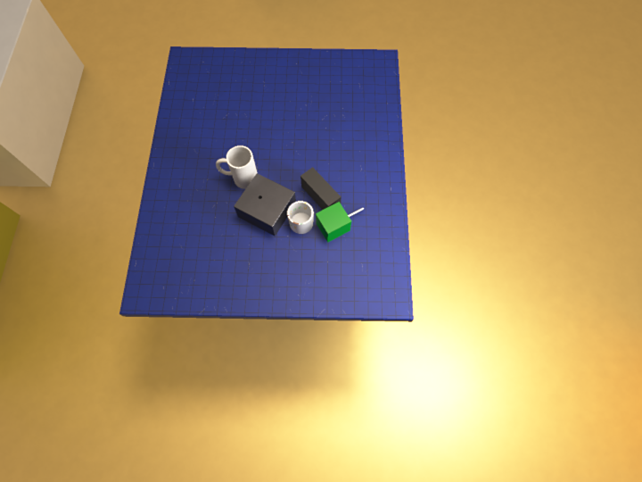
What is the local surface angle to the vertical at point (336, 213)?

approximately 90 degrees

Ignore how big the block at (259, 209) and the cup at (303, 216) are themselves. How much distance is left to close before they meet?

approximately 0.9 cm

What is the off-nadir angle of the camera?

approximately 22 degrees

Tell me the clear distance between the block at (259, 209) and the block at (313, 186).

approximately 4.2 cm

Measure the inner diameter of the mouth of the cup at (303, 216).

approximately 5.8 cm

